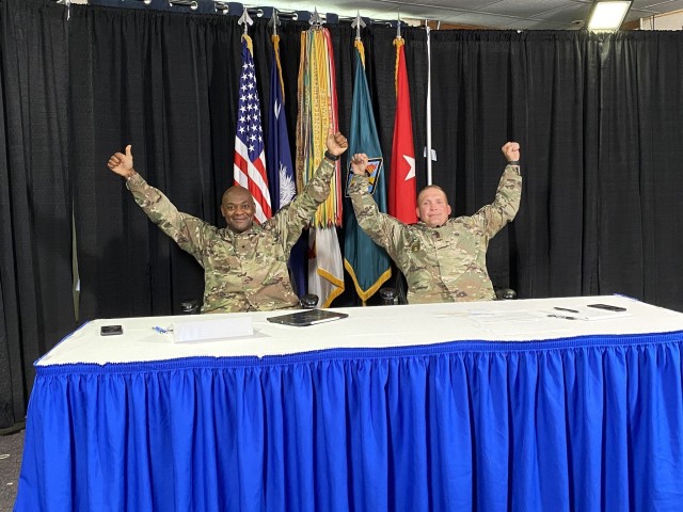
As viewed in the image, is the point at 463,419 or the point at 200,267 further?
the point at 200,267

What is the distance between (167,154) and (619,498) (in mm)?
2819

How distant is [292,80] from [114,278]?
1558 millimetres

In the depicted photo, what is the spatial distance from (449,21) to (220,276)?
8.88ft

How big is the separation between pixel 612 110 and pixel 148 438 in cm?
388

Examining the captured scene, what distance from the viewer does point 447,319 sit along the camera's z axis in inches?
87.3

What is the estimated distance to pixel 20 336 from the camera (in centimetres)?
332

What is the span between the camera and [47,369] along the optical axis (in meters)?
1.75

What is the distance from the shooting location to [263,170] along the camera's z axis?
12.1ft

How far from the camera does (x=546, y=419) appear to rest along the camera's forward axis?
1880 mm

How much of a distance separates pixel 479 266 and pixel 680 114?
2.26 metres

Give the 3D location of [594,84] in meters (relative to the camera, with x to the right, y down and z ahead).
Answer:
(1.74, -1.17, 4.41)

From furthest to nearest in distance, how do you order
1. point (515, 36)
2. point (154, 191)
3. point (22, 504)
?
point (515, 36) → point (154, 191) → point (22, 504)

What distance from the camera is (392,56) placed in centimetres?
400

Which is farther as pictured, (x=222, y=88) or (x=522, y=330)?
(x=222, y=88)

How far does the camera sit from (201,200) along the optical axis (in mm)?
3670

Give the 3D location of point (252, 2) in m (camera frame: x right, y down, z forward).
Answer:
(-0.56, -1.59, 4.05)

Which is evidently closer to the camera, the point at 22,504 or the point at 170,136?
the point at 22,504

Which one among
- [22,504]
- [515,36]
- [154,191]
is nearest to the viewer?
[22,504]

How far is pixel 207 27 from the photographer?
12.0 feet

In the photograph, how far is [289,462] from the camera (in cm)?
185

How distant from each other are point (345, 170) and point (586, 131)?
1.78 m

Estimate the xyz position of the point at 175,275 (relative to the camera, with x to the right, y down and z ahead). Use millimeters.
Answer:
(-944, 112, 3660)
